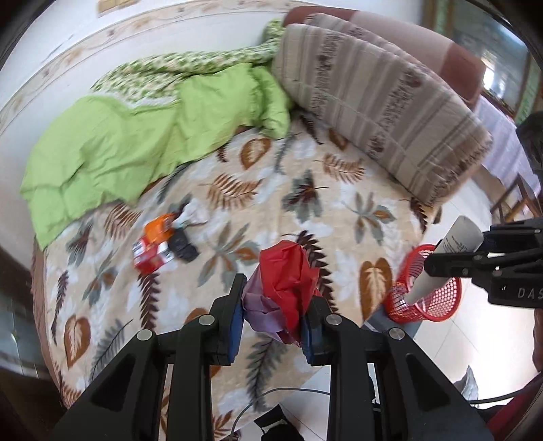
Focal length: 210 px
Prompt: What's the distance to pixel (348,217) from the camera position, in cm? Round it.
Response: 50 cm

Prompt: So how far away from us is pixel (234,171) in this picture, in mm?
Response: 606 mm

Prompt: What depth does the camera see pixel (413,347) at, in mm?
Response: 54 mm

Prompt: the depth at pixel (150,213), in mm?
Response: 510 mm

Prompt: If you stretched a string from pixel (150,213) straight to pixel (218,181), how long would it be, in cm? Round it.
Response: 22 cm

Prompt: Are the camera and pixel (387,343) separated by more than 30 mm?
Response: yes

